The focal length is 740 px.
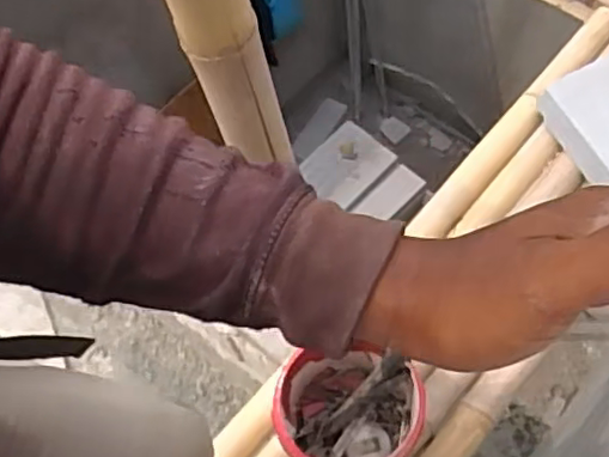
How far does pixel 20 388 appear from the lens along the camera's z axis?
22.86 inches

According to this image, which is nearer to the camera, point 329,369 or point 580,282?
point 580,282

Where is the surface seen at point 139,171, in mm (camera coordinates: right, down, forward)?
(-65, -22, 299)

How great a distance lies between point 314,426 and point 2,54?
0.839 m

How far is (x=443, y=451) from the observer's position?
1.057 meters

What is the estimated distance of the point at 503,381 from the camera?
1.064 meters

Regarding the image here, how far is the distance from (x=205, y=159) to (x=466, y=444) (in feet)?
2.840

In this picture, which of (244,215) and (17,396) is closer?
(244,215)

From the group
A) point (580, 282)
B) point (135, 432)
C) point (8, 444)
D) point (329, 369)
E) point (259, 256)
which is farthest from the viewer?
point (329, 369)

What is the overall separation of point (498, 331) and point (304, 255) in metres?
0.079

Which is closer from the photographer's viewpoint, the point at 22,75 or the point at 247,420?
the point at 22,75

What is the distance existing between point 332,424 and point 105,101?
79.3cm

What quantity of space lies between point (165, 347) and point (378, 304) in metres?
1.645

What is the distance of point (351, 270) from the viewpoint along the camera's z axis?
0.283 metres

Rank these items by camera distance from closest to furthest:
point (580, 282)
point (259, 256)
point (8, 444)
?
point (580, 282) → point (259, 256) → point (8, 444)

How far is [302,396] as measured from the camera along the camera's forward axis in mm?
1119

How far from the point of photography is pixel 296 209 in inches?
11.55

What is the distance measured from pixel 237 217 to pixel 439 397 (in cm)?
87.4

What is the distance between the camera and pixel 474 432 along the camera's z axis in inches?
41.56

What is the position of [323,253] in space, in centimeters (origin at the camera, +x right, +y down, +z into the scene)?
(0.7, 1.0, 28.5)

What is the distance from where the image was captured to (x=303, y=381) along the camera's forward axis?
43.88 inches

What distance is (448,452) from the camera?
105.5cm

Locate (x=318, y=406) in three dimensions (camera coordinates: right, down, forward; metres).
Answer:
(0.021, 0.264, 1.088)
